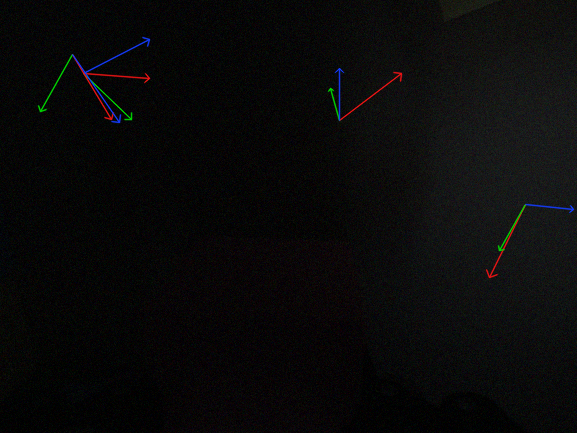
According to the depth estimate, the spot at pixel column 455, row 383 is nineteen centimetres from the camera.
